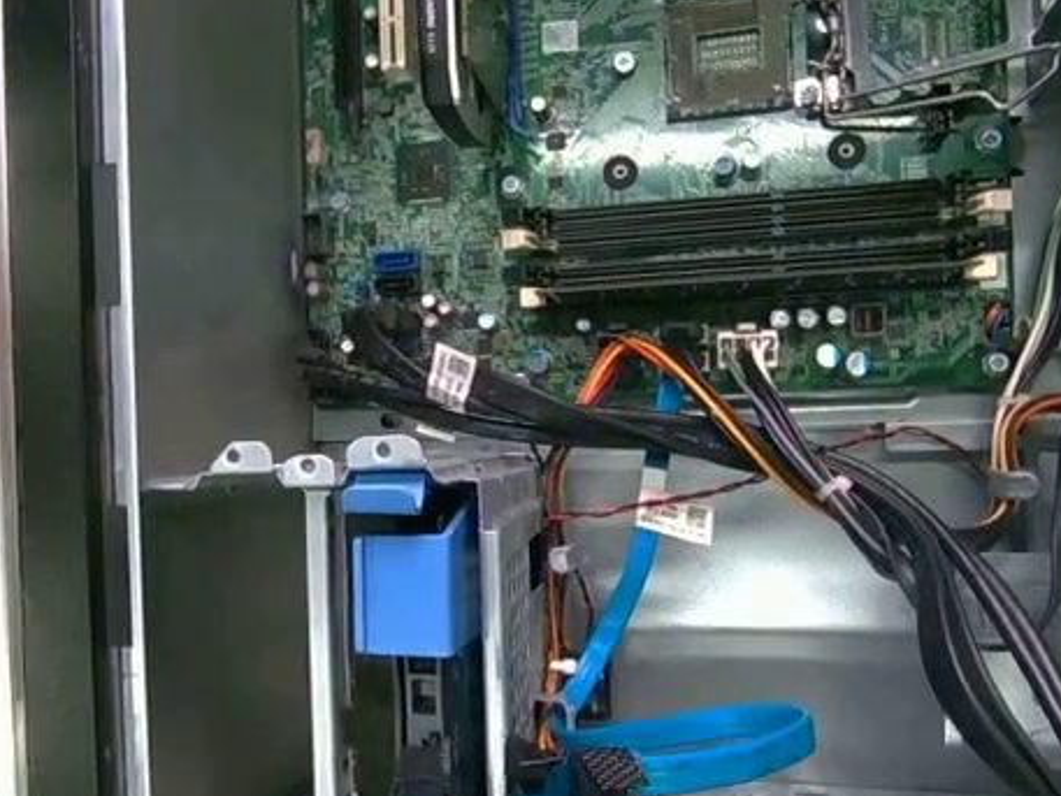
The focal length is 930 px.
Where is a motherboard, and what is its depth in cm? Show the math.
Position in the image: (683, 107)
Edges: (305, 129), (1015, 129)
Apparent span = 1015 - 305 = 710 px
True span ≈ 24.4 cm
Depth = focal length · true span / apparent span = 930 · 24.4 / 710 = 32.0 cm
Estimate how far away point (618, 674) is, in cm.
34.5
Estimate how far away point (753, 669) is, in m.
0.33
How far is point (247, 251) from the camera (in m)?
0.30
